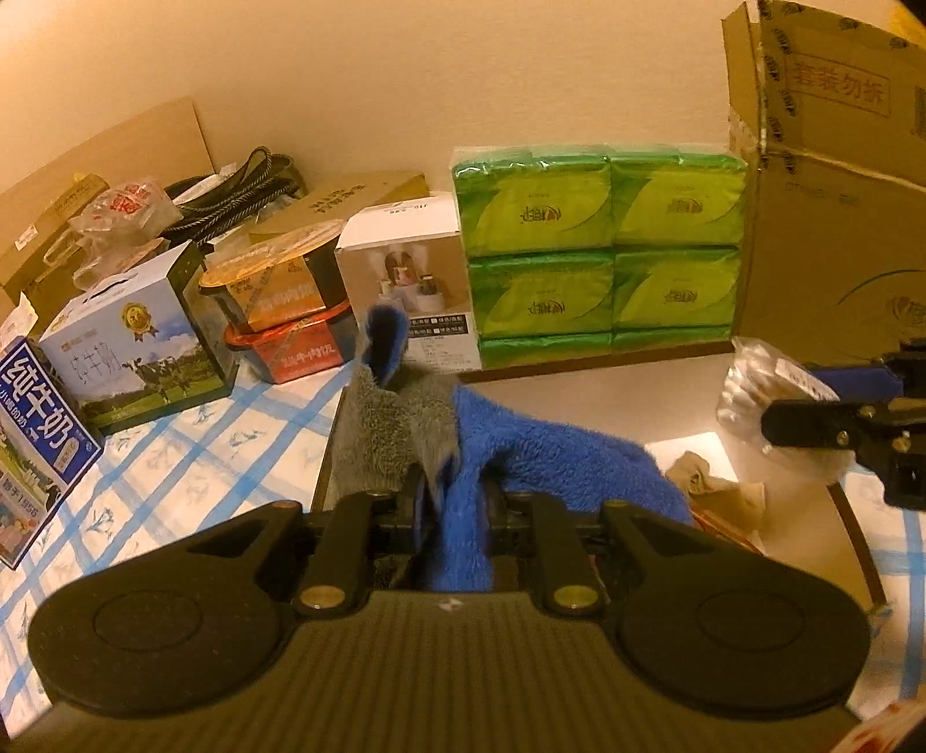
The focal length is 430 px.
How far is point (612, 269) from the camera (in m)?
0.36
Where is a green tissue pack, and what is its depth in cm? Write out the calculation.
Position in the image: (538, 293)
Endpoints: (472, 299), (612, 290)
Apparent size = sqrt((612 - 472)^2 + (299 - 290)^2) = 140 px
True size: about 12.9 cm
Distance = focal length * true size / apparent size = 430 * 12.9 / 140 = 39.6 cm
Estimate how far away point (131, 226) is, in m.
0.77
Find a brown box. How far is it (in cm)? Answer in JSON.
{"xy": [339, 197], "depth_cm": 94.4}
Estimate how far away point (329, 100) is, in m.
0.97
